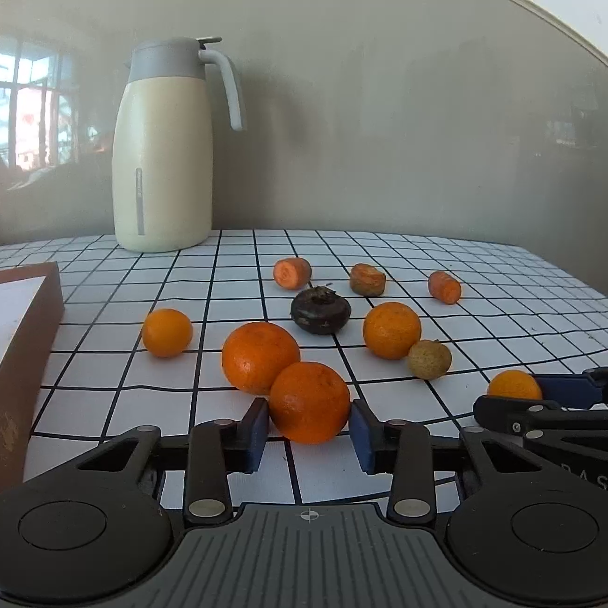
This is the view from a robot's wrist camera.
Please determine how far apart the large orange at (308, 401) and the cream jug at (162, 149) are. 0.347 metres
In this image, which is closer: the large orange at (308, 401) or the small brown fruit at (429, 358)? the large orange
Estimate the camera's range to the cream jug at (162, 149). 0.337 metres
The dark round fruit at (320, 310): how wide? 0.041 metres
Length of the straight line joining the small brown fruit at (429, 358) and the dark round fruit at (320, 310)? 0.084 metres
